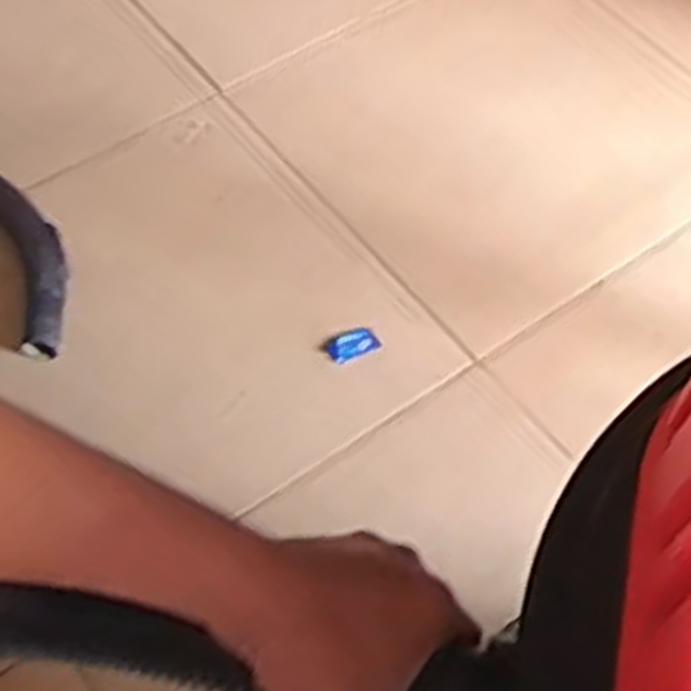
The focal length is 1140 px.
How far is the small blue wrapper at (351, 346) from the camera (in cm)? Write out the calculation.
Edge pixels: (326, 355), (376, 334)
Actual size ≈ 4.6 cm
Apparent size = √((376 - 326)² + (355 - 334)²) = 54 px
Depth = focal length × actual size / apparent size = 1140 × 4.6 / 54 = 97.1 cm
